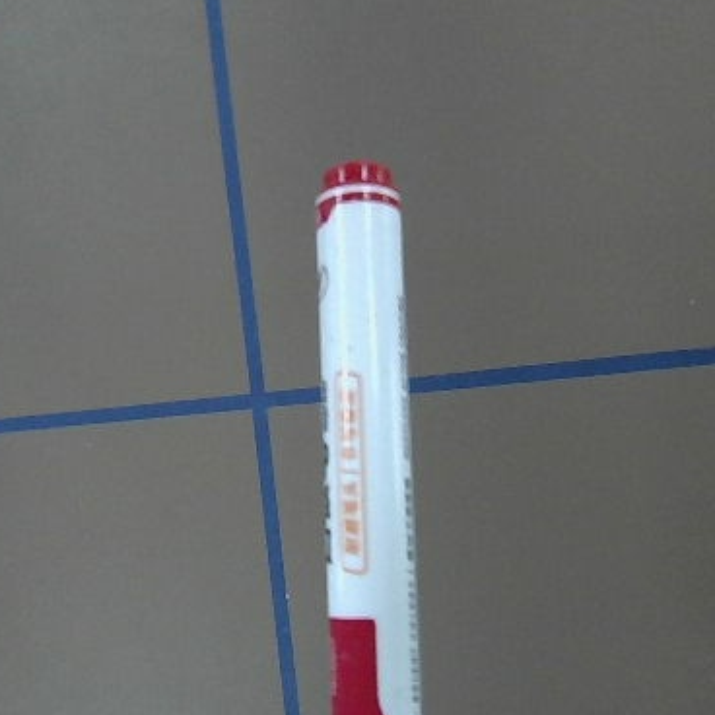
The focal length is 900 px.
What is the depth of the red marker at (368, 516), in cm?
13.9
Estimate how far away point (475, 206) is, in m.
0.475
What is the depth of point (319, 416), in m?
0.497
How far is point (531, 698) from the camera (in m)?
0.483
